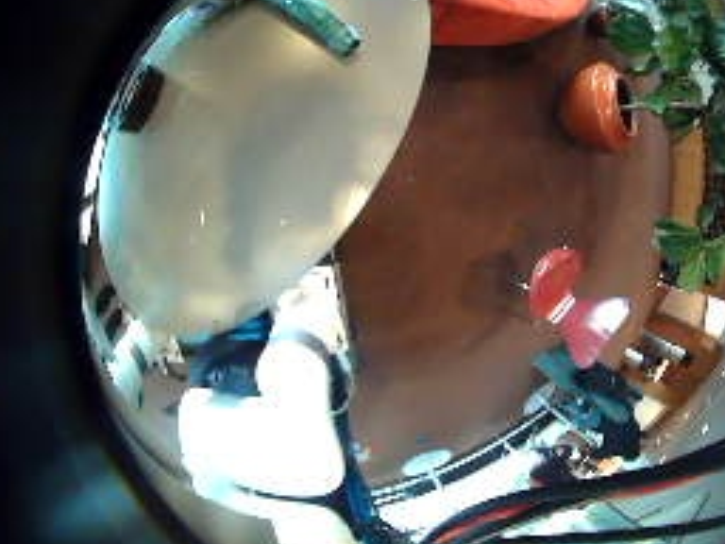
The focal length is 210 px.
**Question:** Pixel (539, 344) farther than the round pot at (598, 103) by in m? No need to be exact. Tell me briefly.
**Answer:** Pixel (539, 344) sits 1.1 meters further back.

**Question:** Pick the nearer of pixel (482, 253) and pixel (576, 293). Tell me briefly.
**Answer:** Going with pixel (482, 253).

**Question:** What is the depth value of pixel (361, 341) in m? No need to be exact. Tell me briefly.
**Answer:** Its depth is about 1.3 meters.

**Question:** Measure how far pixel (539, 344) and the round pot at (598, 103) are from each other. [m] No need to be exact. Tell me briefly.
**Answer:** I get 2.1 meters.

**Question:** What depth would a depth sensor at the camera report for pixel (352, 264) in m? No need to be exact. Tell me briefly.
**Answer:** 1.2 meters.

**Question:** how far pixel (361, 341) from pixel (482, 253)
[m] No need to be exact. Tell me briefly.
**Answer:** About 0.9 meters.

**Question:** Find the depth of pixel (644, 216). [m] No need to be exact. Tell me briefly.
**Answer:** Somewhere near 1.1 meters.

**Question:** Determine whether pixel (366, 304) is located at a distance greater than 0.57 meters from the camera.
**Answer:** yes

